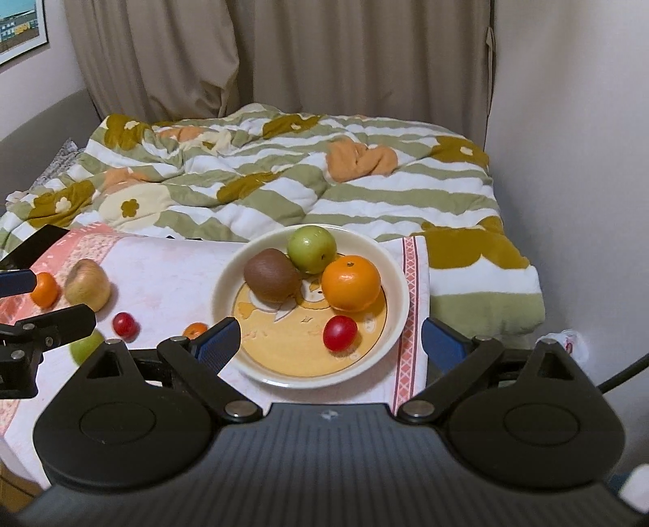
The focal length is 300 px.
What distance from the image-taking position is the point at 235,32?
104.3 centimetres

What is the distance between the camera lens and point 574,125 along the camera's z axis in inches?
19.56

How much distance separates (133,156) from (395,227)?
39.83 inches

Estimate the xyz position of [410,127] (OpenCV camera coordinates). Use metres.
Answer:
(0.320, -0.489, 1.093)

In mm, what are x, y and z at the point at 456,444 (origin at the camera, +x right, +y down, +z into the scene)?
(24, 36, 44)

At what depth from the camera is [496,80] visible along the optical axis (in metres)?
0.920

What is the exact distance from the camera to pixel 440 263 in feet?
1.588

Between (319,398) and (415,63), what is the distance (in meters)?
1.316

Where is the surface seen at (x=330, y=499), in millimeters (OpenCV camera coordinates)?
(0, 38, 35)

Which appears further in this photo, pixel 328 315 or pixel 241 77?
pixel 241 77

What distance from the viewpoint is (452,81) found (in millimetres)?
1109

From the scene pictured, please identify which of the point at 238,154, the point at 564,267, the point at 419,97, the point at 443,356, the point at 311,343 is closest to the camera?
the point at 443,356

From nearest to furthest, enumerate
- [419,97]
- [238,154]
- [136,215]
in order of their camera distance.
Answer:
[136,215]
[238,154]
[419,97]

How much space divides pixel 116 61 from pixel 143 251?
1.515 metres

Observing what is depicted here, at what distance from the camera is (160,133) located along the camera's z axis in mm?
1012

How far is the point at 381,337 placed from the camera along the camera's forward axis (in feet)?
0.913

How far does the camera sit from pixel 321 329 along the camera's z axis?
0.293 metres

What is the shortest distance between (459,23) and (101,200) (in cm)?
151.1

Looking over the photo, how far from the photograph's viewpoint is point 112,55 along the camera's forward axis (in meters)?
1.052

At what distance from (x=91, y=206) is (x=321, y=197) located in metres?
0.807

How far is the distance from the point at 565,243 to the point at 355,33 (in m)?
1.099

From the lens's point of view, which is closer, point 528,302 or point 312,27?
point 528,302
